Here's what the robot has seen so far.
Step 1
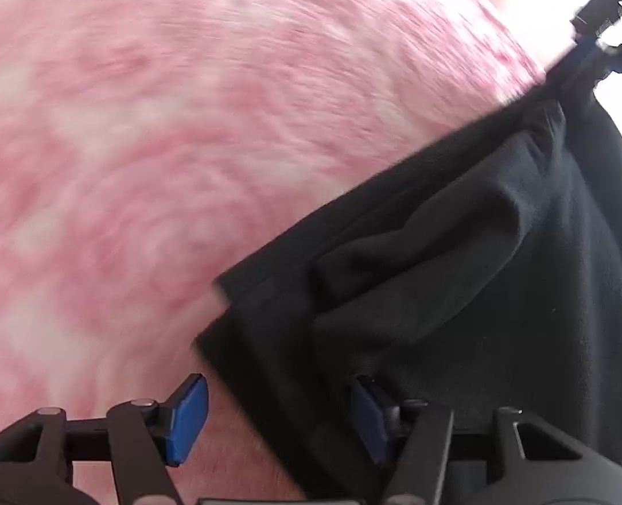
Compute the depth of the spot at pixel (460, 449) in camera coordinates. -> 0.087m or so.
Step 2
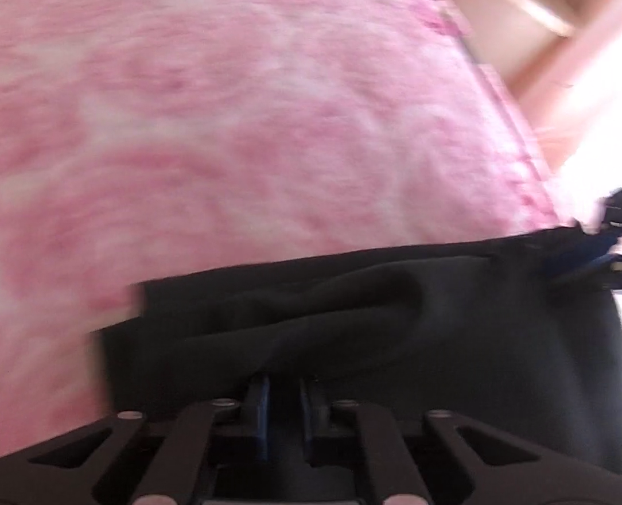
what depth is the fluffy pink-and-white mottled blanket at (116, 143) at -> Roughly 0.190m from the viewpoint.
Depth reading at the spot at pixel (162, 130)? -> It's roughly 0.201m from the lens.
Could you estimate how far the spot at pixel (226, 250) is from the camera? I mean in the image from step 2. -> Its depth is about 0.179m.
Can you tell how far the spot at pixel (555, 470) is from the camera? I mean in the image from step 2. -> About 0.061m from the camera.
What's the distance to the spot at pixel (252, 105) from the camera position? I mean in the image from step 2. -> 0.225m.
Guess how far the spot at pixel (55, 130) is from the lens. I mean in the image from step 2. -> Estimated at 0.185m.
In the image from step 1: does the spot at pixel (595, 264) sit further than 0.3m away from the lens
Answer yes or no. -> No.
